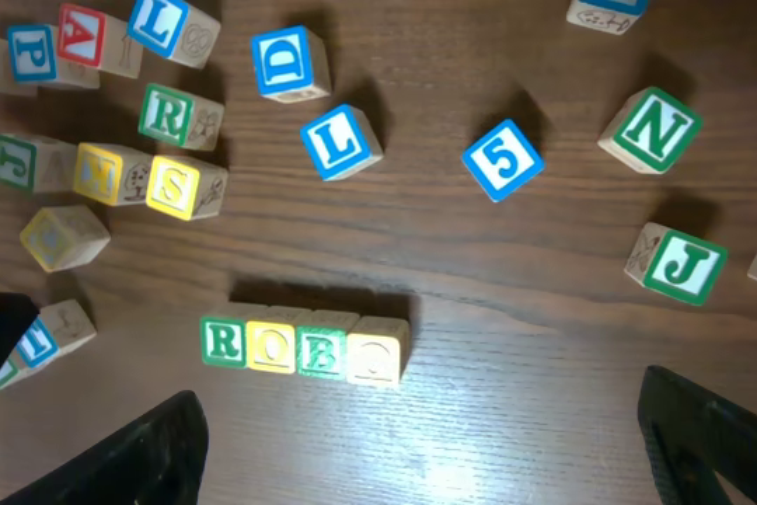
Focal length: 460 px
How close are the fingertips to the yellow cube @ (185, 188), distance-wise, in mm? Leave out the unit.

215

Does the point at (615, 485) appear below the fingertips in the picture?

yes

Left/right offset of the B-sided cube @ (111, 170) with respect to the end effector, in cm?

17.3 left

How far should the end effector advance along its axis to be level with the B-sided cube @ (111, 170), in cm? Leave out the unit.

18.5

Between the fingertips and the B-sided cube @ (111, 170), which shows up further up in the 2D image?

the B-sided cube @ (111, 170)

